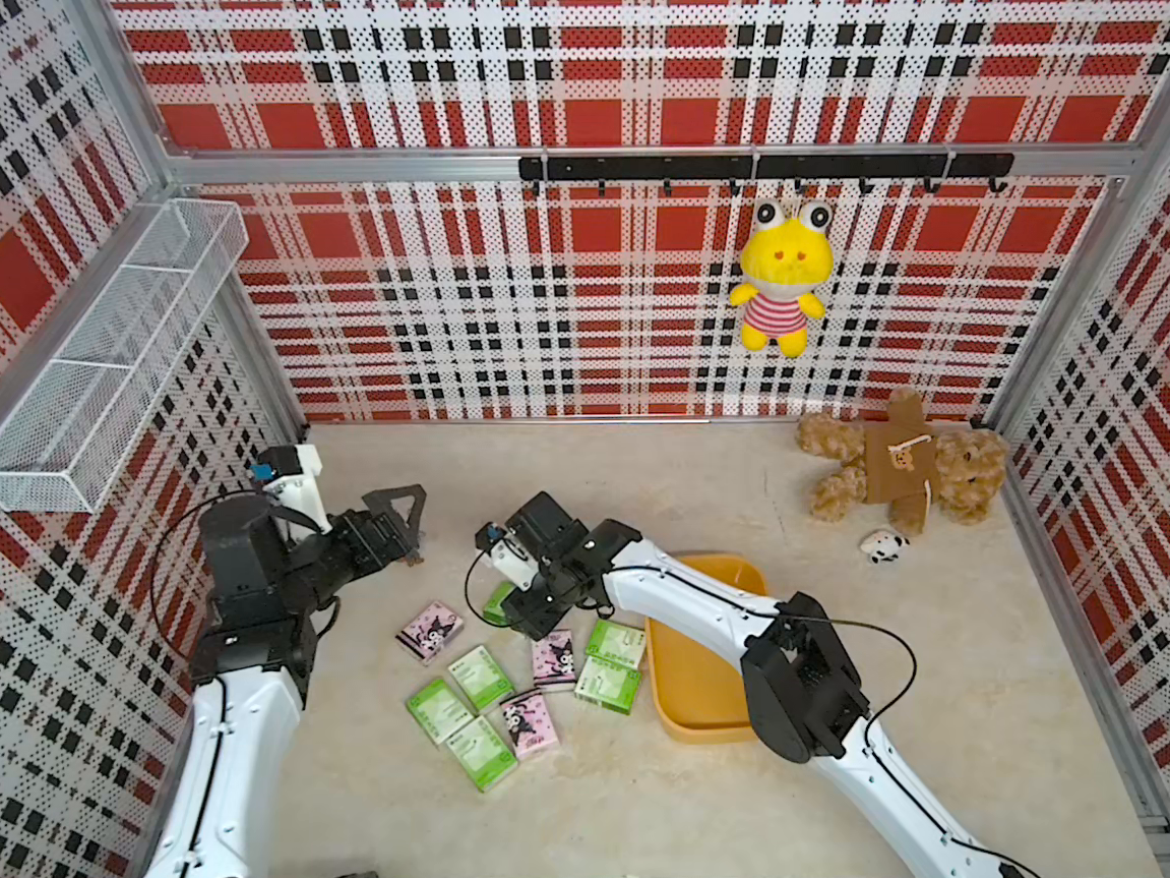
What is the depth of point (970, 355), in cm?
118.3
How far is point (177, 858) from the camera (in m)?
0.429
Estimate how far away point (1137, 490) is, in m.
0.961
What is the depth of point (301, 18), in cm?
80.3
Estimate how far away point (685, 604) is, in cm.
68.7
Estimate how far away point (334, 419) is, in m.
1.273
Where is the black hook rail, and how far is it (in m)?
(928, 167), 0.899 m
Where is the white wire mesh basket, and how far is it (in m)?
(62, 450), 0.696 m
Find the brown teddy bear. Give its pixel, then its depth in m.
(900, 461), 1.087 m
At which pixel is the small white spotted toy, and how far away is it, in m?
(879, 546), 1.061 m
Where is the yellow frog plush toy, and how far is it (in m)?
(786, 259), 0.936 m
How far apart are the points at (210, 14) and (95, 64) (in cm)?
13.7
